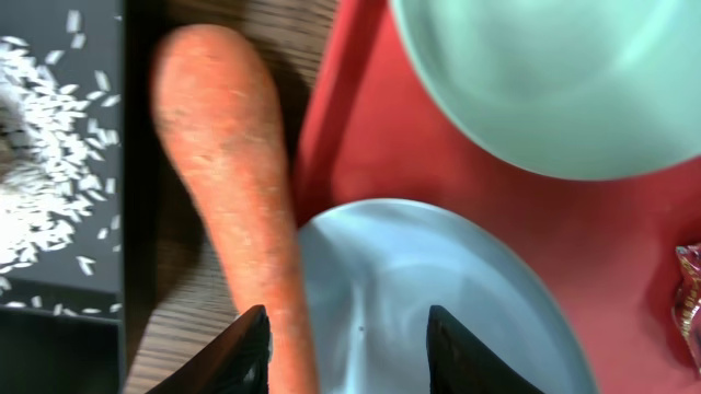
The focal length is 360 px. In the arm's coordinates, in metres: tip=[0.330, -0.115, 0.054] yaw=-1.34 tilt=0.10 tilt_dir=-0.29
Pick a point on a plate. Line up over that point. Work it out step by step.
Plate: pixel (398, 257)
Going straight down, the gripper lands at: (343, 242)
Error right in the image ~ 0.022 m
Error up in the image ~ -0.009 m
Image right, in the arm's axes = (cos(yaw), sin(yaw)) = (cos(-1.34), sin(-1.34)) = (0.229, -0.973)
Image up, in the arm's axes = (-sin(yaw), cos(yaw)) = (0.973, 0.229)
Move = error right * image right + error up * image up = 0.022 * (0.229, -0.973) + (-0.009) * (0.973, 0.229) = (-0.004, -0.023) m
Target = tip + move = (0.330, -0.115) + (-0.004, -0.023) = (0.326, -0.138) m
Length of the move = sqrt((-0.004)**2 + (-0.023)**2) = 0.023 m
Already lined up (within 0.02 m)? 0.023 >= 0.02, so no
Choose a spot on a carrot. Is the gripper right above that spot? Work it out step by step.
Carrot: pixel (215, 94)
Going straight down, the gripper lands at: (343, 242)
Error right in the image ~ -0.038 m
Error up in the image ~ 0.056 m
Image right, in the arm's axes = (cos(yaw), sin(yaw)) = (cos(-1.34), sin(-1.34)) = (0.229, -0.973)
Image up, in the arm's axes = (-sin(yaw), cos(yaw)) = (0.973, 0.229)
Move = error right * image right + error up * image up = -0.038 * (0.229, -0.973) + 0.056 * (0.973, 0.229) = (0.046, 0.050) m
Target = tip + move = (0.330, -0.115) + (0.046, 0.050) = (0.376, -0.065) m
Length of the move = sqrt(0.046**2 + 0.050**2) = 0.068 m
Lined up (within 0.02 m)? 0.068 >= 0.02, so no
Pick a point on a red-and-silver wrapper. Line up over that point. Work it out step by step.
Red-and-silver wrapper: pixel (682, 317)
Going straight down, the gripper lands at: (343, 242)
Error right in the image ~ 0.170 m
Error up in the image ~ -0.052 m
Image right, in the arm's axes = (cos(yaw), sin(yaw)) = (cos(-1.34), sin(-1.34)) = (0.229, -0.973)
Image up, in the arm's axes = (-sin(yaw), cos(yaw)) = (0.973, 0.229)
Move = error right * image right + error up * image up = 0.170 * (0.229, -0.973) + (-0.052) * (0.973, 0.229) = (-0.012, -0.177) m
Target = tip + move = (0.330, -0.115) + (-0.012, -0.177) = (0.318, -0.292) m
Length of the move = sqrt((-0.012)**2 + (-0.177)**2) = 0.177 m
Already lined up (within 0.02 m)? 0.177 >= 0.02, so no
